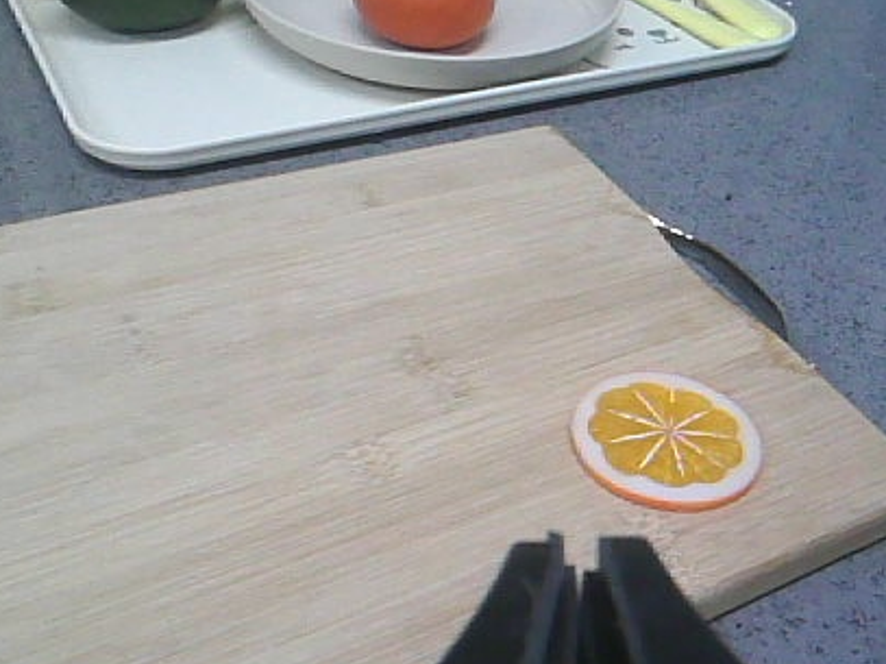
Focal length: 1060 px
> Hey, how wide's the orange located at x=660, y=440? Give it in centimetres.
Approximately 5.9 centimetres.
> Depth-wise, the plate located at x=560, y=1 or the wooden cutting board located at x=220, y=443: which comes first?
The wooden cutting board.
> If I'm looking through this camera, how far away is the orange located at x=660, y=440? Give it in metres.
Approximately 0.323 metres.
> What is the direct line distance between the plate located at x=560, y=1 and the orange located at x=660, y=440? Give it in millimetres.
Approximately 371 millimetres.
